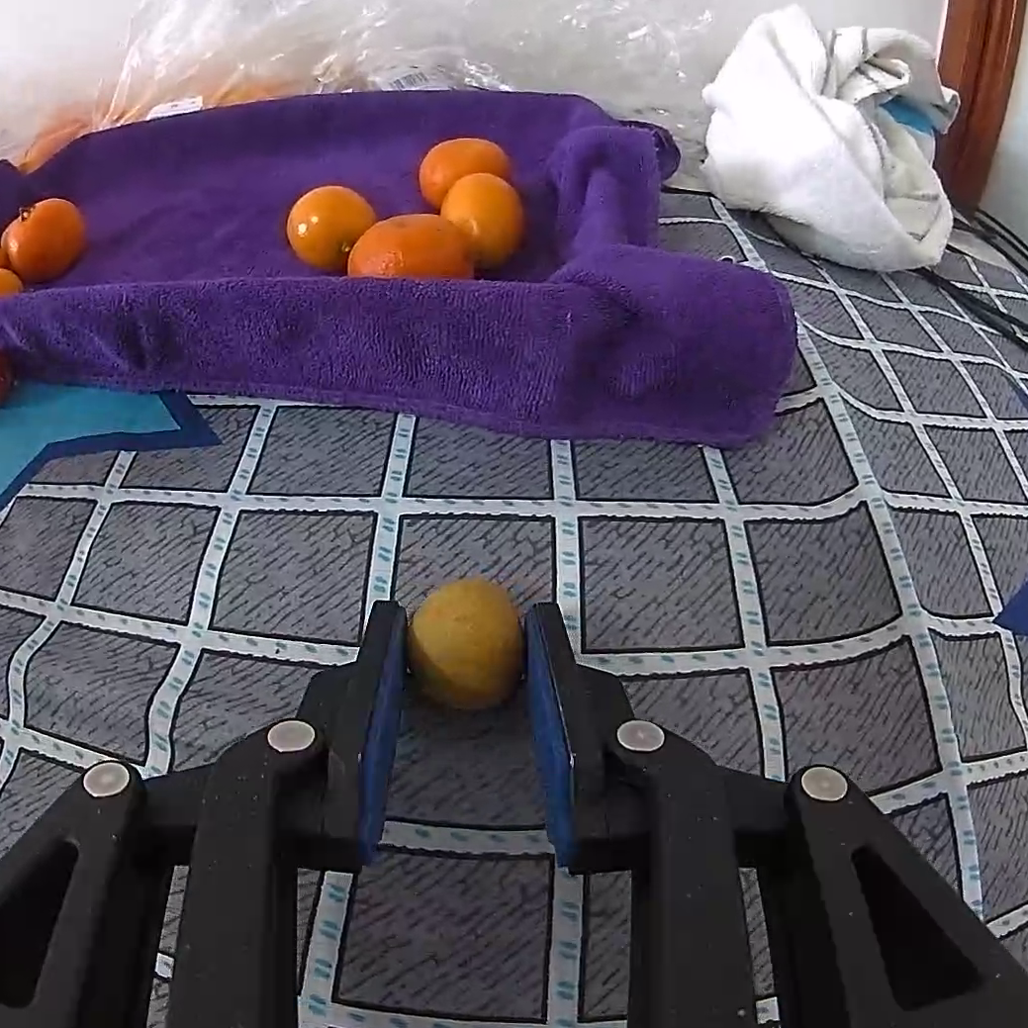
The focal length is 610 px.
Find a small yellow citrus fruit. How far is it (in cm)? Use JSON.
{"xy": [462, 655], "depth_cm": 10.7}
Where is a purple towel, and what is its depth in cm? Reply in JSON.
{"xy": [353, 347], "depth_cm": 16.2}
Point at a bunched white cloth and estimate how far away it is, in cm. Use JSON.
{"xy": [831, 139], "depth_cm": 19.4}
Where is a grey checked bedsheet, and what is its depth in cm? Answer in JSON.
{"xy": [297, 546], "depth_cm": 14.2}
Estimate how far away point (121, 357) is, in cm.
17.4
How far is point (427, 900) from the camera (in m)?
0.089
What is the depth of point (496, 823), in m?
0.099
